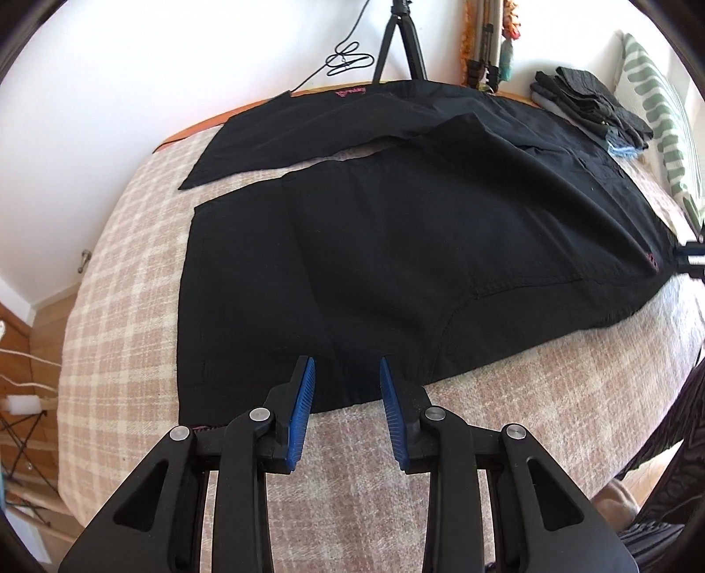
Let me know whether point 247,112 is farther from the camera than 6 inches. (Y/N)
Y.
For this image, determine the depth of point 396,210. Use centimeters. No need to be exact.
19 centimeters.
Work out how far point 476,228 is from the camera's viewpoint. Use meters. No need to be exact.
0.18 meters.
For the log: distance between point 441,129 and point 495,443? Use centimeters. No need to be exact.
24 centimeters.
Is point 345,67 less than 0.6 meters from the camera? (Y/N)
Y.
